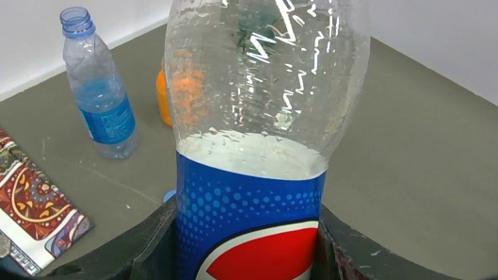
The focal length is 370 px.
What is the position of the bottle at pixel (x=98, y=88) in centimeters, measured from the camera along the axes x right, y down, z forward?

(-16.7, -7.6, 43.2)

